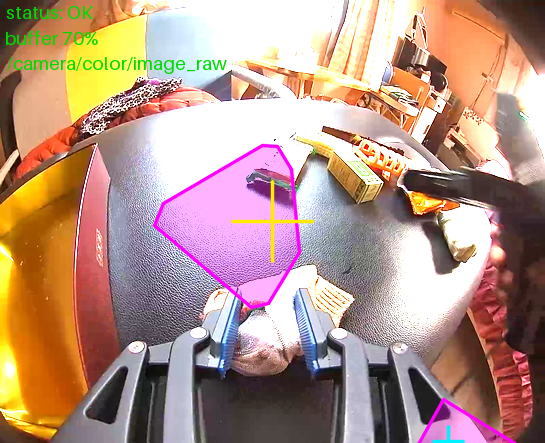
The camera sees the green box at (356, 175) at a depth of 9 inches.
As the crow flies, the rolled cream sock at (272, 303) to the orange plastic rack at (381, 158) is 11 inches.
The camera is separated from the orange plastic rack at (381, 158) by 10 inches.
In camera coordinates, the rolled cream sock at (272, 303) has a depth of 5 inches.
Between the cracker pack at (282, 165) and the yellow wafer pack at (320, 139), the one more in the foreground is the cracker pack.
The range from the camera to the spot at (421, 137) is 60 inches.
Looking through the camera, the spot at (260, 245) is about 7 inches away.
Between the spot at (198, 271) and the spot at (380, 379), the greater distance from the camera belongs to the spot at (198, 271).
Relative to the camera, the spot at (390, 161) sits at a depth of 10 inches.
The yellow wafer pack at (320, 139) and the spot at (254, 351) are 11 inches apart.
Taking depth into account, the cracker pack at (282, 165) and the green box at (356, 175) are 3 inches apart.
